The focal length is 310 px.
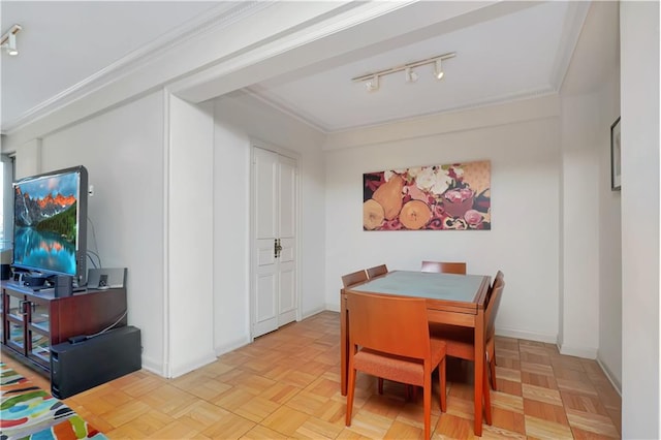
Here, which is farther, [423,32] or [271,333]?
[271,333]

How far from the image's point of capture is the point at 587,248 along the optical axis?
284 centimetres

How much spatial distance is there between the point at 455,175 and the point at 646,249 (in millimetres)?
2638

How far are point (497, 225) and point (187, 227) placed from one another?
128 inches

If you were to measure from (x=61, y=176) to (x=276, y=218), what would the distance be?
6.64 feet

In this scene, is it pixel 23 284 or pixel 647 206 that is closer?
pixel 647 206

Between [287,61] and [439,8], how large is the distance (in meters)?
0.98

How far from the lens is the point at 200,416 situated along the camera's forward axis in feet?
6.60

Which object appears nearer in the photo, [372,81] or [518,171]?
[372,81]

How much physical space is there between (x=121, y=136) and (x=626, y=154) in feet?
12.2

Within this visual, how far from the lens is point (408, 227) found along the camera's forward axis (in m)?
4.04

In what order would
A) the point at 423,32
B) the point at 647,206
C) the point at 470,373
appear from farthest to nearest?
the point at 470,373, the point at 423,32, the point at 647,206

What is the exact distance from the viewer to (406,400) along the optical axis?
2186 mm

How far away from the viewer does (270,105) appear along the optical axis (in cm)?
357

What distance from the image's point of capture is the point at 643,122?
1204 millimetres

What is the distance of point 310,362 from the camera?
112 inches

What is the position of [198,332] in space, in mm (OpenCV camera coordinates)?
(-1166, 992, 2750)

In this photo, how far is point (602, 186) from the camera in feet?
8.86

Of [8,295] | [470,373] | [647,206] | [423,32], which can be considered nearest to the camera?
[647,206]

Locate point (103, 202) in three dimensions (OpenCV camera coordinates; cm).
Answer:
(-226, -17, 310)

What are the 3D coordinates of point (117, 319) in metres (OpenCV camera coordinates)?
(-1.91, 0.89, 2.78)

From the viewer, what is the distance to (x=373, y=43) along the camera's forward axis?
1.87 meters

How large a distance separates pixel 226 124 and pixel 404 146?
2.25 metres
